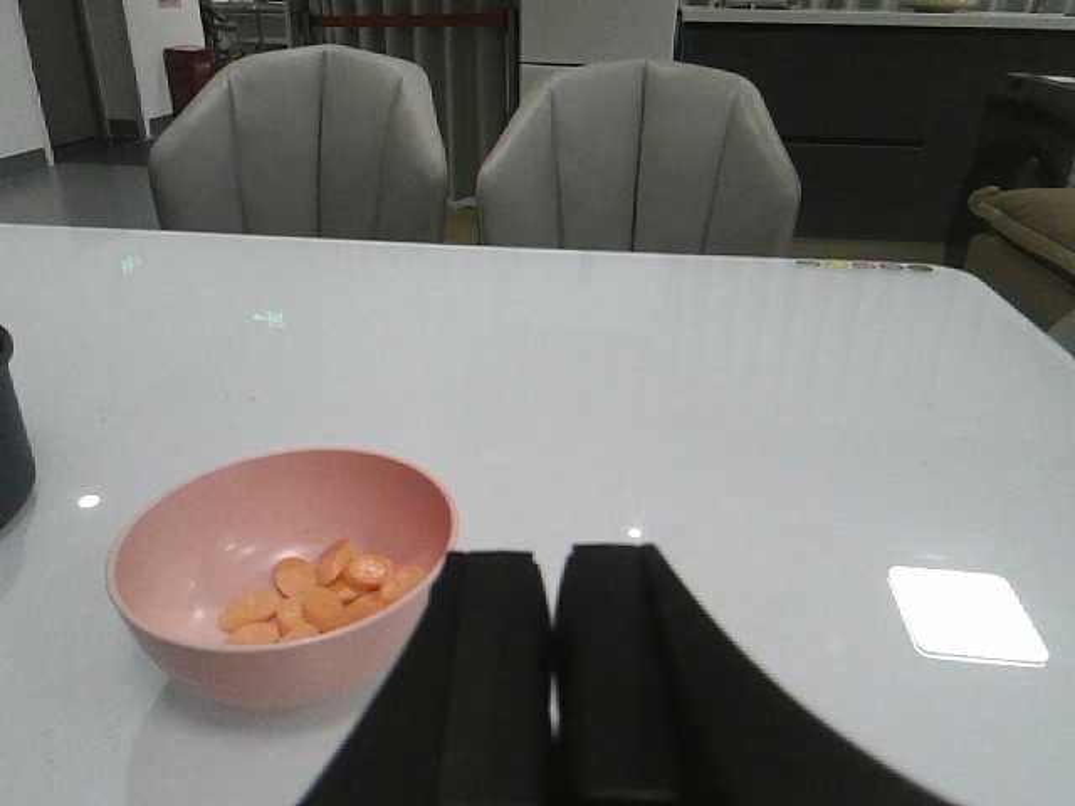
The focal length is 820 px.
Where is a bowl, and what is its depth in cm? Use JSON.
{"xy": [207, 544], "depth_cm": 36.9}
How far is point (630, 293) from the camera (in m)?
0.78
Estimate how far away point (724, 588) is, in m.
0.40
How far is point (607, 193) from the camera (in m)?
1.28
